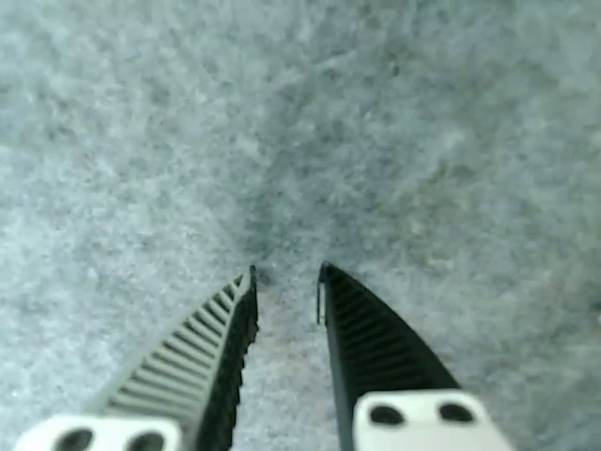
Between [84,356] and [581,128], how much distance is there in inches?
5.37

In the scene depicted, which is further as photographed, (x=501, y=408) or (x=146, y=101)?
(x=501, y=408)

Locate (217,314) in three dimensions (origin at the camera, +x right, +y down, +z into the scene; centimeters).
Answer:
(-1.7, 2.2, 9.9)

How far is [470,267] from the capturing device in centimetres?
10.8

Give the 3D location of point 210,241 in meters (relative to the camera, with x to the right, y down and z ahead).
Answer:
(-0.019, 0.005, 0.102)

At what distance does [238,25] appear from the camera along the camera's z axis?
0.079 metres

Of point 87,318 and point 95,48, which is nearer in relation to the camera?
point 95,48

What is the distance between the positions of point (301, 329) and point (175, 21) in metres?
0.079

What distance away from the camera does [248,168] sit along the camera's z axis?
94 mm

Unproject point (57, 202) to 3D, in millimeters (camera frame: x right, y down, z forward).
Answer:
(-53, -4, 97)

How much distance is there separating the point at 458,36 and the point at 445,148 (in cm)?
2.2

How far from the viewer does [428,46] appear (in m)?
0.082

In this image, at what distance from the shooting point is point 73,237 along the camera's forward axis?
0.333 ft

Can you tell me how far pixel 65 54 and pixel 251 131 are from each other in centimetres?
3.8

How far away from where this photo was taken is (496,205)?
0.100m

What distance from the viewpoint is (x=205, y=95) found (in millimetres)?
86

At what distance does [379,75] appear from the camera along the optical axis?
0.277 feet

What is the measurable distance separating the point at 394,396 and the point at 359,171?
1.81 inches

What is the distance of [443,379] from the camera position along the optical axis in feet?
0.266

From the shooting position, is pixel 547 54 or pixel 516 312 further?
pixel 516 312
